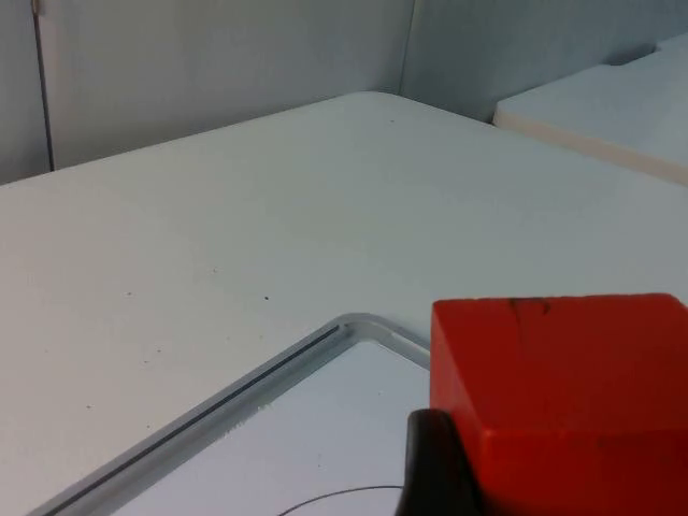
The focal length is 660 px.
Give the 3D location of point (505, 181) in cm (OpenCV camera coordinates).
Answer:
(12.5, -7.1, 52.5)

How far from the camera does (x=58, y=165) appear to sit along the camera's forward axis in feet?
1.519

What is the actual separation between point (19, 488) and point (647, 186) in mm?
502

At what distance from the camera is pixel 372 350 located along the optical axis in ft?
0.982

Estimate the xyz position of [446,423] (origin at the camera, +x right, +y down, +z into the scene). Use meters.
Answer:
(0.016, 0.025, 0.107)

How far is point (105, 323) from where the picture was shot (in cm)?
30.8

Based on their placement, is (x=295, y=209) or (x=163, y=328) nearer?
(x=163, y=328)

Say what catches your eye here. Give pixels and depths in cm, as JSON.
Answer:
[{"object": "thin drawn circle", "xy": [344, 498], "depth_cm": 22.5}, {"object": "pale foam block", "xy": [613, 118], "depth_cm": 87.4}, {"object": "white mat", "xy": [312, 425], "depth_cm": 25.4}]

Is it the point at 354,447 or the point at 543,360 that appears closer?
the point at 543,360

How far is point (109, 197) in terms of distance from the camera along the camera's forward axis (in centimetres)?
42.2

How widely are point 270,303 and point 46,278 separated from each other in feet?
0.370

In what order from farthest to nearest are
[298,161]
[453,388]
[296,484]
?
[298,161] > [296,484] > [453,388]

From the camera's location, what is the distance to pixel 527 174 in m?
0.542

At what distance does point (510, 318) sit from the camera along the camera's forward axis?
13.2 centimetres

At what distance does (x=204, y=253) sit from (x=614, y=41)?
1.028m

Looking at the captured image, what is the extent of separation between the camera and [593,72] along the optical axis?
3.653 ft

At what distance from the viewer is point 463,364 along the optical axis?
0.118m

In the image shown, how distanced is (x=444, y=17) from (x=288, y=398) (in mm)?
584
